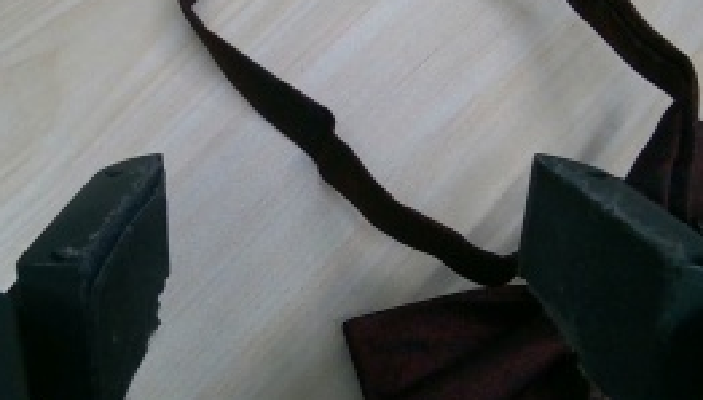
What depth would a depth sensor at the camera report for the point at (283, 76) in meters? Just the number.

0.171

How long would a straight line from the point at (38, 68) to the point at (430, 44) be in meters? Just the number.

0.121

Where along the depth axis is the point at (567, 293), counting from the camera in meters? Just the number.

0.093

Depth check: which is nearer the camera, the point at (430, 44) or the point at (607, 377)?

point at (607, 377)

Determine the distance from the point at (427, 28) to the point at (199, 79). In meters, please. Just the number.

0.072

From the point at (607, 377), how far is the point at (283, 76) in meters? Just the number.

0.120

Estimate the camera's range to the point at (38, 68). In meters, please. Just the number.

0.169

